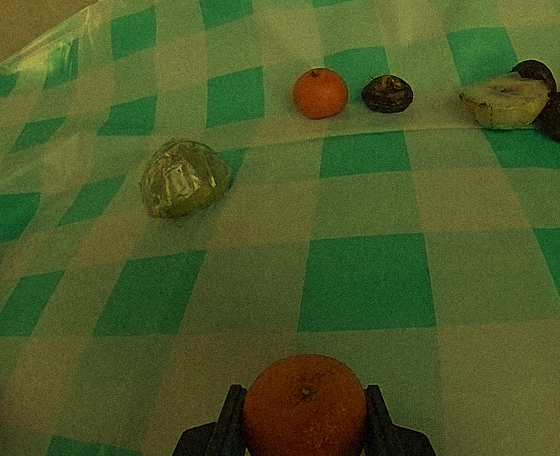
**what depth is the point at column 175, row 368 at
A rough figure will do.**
16cm.

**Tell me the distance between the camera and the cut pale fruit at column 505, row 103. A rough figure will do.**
22cm.

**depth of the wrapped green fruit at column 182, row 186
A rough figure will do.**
24cm.

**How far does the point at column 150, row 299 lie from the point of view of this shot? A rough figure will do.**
20cm.

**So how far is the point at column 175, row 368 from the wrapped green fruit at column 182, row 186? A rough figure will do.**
12cm.

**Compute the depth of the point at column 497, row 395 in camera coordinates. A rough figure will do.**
11cm.

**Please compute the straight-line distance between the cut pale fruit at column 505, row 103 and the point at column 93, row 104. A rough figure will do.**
40cm.

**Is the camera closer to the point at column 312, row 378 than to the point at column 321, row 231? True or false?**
True.

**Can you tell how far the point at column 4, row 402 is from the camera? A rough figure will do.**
17cm.

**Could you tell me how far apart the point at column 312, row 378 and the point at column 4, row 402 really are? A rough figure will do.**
19cm.

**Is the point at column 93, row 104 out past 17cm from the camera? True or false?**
True.

